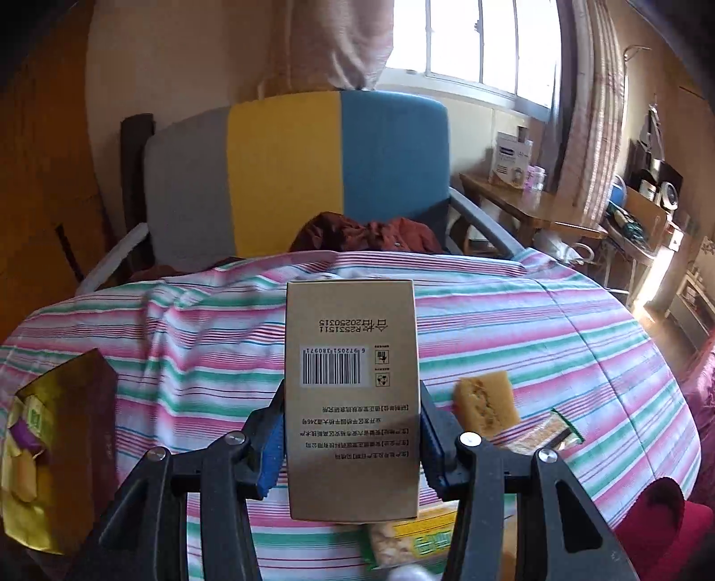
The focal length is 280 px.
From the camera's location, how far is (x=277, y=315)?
0.360 meters

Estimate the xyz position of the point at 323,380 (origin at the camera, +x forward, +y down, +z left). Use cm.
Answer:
(9.6, 2.4, 1.0)

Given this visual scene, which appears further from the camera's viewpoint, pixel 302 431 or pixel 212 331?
pixel 212 331

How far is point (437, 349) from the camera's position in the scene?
0.336m

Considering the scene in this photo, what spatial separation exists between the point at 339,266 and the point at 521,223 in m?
0.679

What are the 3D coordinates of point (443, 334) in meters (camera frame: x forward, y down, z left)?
(0.356, 0.029, -0.125)

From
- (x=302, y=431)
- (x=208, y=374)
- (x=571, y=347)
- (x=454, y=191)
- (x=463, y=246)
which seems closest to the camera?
(x=302, y=431)

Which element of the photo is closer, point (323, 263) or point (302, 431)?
point (302, 431)

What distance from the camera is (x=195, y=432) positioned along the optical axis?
0.773ft

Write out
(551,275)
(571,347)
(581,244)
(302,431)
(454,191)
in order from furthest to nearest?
1. (454,191)
2. (581,244)
3. (551,275)
4. (571,347)
5. (302,431)

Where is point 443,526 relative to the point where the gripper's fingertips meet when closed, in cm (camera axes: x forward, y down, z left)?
(3.3, 13.6, -7.4)

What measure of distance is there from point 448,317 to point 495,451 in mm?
330

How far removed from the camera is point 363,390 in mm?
95

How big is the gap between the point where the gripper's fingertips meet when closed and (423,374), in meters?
0.201

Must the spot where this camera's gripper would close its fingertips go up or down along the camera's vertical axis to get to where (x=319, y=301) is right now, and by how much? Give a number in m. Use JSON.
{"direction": "up", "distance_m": 0.041}

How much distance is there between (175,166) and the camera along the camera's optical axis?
71.9 cm

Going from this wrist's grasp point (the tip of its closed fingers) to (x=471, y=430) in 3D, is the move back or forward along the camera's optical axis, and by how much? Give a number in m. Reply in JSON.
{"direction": "forward", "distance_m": 0.103}

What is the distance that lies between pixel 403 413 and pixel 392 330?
3.1 centimetres

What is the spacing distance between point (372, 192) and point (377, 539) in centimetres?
87.5

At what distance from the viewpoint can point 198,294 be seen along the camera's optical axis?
41.9 centimetres

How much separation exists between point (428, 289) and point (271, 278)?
0.251m

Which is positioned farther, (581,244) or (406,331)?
(581,244)

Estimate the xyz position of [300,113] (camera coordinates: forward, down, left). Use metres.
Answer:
(0.696, -0.632, 0.163)

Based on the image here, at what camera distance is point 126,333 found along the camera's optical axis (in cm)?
34.1

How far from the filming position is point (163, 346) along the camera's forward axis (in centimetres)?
30.5

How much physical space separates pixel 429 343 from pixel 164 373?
0.339 meters

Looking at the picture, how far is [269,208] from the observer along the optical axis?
2.704 ft
